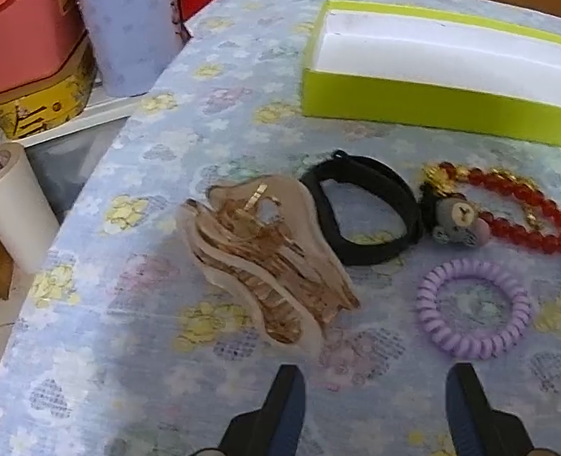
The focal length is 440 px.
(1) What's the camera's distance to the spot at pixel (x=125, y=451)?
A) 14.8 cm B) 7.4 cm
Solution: A)
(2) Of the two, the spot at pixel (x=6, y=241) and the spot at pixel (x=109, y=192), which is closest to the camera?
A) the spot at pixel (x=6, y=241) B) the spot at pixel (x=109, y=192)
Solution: B)
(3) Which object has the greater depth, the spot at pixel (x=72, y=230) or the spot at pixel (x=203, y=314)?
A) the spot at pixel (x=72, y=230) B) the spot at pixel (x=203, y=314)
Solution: A)
